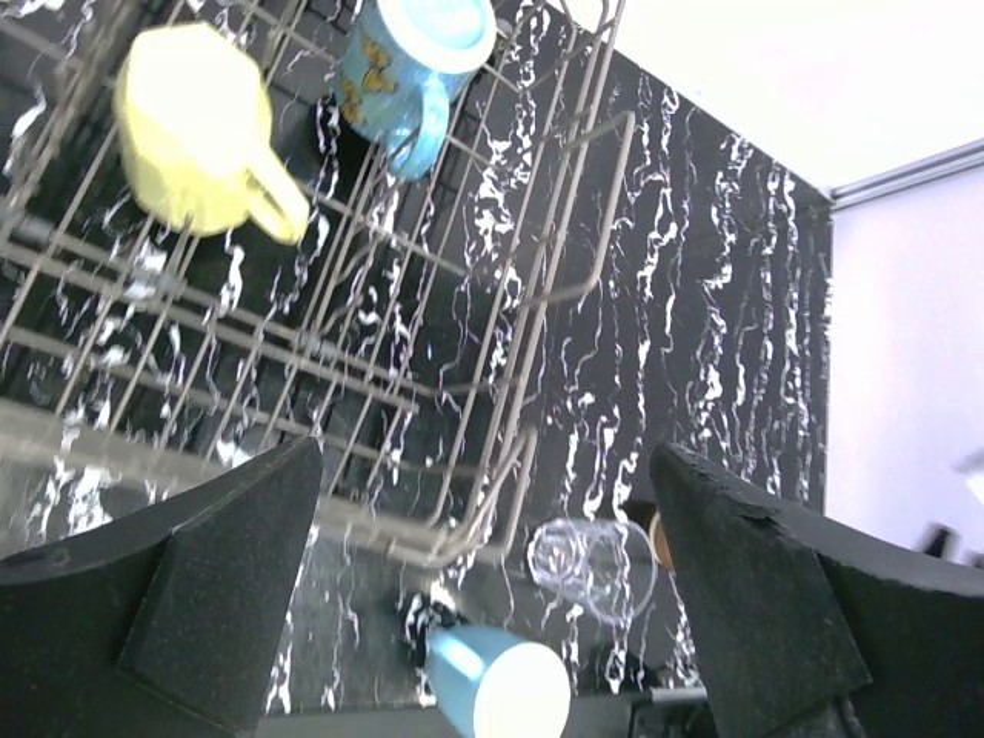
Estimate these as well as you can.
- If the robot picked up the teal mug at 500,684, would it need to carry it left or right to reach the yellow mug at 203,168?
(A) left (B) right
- A
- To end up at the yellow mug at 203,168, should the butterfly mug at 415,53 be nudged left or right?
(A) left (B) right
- A
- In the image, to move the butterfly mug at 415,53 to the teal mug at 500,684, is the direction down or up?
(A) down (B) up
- A
